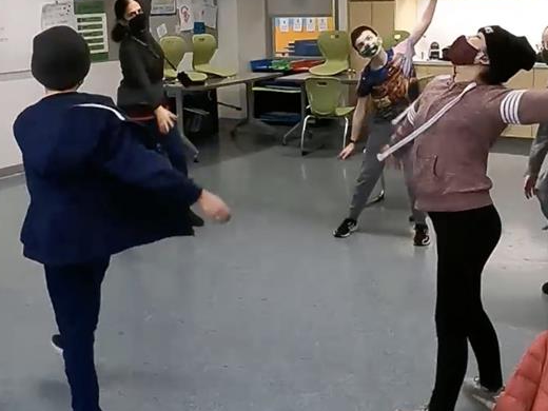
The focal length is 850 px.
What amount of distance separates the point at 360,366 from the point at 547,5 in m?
6.04

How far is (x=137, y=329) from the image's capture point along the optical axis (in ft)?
12.9

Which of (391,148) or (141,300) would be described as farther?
(141,300)

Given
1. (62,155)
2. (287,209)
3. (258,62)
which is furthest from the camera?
(258,62)

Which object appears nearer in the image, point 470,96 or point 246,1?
point 470,96

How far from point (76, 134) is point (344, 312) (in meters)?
1.99

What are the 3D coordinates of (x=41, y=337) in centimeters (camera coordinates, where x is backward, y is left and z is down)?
(-388, 105, 60)

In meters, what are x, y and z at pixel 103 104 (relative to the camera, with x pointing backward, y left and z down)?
(-2.48, 0.49, -0.29)

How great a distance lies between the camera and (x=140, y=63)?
5.17m

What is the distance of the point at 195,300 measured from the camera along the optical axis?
4.28 meters

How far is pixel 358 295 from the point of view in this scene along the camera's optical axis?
4271 millimetres

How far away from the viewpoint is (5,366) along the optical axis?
3.60 m

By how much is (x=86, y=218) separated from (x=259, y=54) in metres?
7.78

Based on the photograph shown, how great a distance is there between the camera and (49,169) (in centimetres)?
245

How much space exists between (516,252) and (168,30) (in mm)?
5314

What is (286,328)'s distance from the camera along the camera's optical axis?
389 centimetres

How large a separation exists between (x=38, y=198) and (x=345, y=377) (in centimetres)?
145

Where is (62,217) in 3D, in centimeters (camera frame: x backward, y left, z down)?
(-253, 62, 4)

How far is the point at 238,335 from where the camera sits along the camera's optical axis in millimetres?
3822

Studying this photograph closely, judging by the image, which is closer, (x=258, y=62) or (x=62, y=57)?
(x=62, y=57)

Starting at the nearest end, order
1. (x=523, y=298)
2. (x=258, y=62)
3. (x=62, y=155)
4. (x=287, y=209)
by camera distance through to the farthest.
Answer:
1. (x=62, y=155)
2. (x=523, y=298)
3. (x=287, y=209)
4. (x=258, y=62)

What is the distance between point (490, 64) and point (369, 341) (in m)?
1.54

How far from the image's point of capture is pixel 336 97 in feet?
25.9
